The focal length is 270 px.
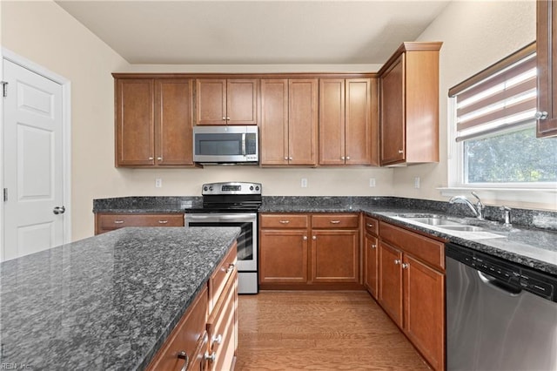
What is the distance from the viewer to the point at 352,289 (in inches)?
115

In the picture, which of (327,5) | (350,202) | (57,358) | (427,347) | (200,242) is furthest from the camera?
(350,202)

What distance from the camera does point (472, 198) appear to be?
6.79 feet

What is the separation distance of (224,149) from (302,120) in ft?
3.20

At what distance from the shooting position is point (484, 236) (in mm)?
1360

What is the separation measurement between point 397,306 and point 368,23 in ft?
8.48

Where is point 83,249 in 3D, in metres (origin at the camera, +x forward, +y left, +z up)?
(1.14, 0.84, -0.27)

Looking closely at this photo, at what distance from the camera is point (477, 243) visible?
1.23 m

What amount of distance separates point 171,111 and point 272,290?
240cm

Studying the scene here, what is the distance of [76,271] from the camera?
0.86 meters

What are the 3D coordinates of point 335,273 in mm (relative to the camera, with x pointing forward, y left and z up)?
(2902, -623, -956)

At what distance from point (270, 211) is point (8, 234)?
2119mm

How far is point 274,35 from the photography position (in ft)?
9.14

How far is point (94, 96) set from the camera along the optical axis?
2.83 metres

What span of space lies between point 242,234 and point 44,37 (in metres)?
2.45

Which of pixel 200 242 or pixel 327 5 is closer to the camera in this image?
pixel 200 242

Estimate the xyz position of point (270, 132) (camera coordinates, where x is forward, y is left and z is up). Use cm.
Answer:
(316, 10, 63)

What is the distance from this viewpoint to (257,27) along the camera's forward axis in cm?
265

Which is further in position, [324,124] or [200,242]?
[324,124]

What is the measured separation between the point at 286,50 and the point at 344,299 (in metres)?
2.82

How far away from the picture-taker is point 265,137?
3.16 metres

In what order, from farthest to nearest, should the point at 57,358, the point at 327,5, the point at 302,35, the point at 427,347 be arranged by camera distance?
the point at 302,35
the point at 327,5
the point at 427,347
the point at 57,358

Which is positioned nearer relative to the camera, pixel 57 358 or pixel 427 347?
pixel 57 358
